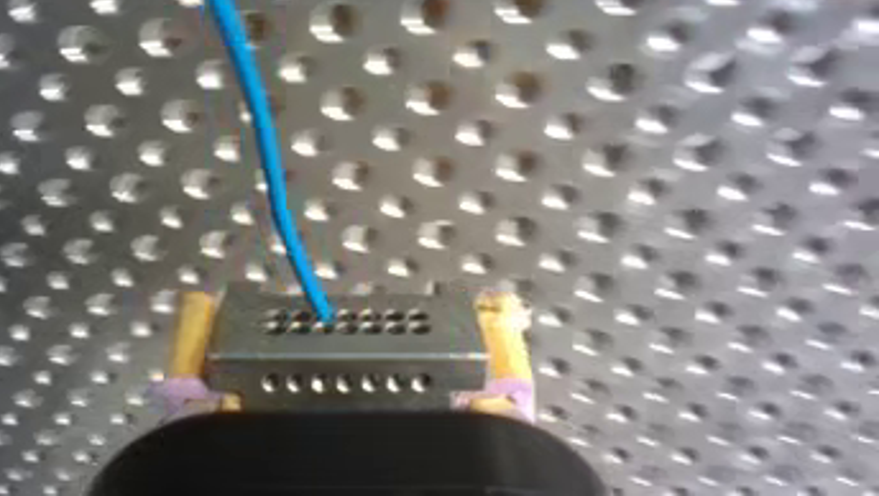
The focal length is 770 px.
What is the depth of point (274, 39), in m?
0.173
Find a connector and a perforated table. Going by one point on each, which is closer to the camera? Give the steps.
Connector: at (343, 372), depth: about 11.4 cm
Perforated table: at (627, 139), depth: about 17.7 cm
Comparison: 11.4 < 17.7
Closer to the camera: connector
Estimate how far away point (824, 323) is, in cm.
20.1
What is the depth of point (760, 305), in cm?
20.1
